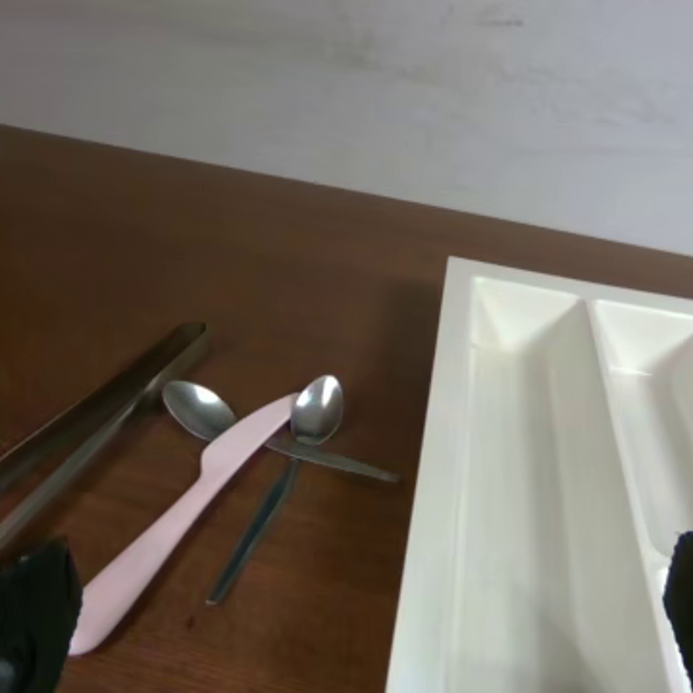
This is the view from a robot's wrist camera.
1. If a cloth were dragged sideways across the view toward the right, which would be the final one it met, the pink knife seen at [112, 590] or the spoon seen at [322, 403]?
the spoon
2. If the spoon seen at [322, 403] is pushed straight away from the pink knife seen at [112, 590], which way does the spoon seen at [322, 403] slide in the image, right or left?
right
